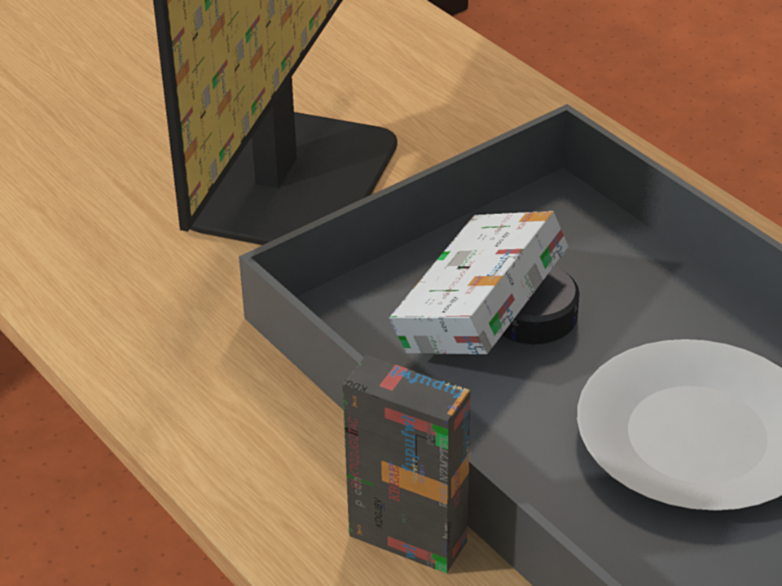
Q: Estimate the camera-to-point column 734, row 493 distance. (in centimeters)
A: Maybe 142 cm.
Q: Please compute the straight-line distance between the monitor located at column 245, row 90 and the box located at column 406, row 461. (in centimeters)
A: Close to 44 cm.
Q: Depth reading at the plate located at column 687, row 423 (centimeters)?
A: It's 150 cm away.
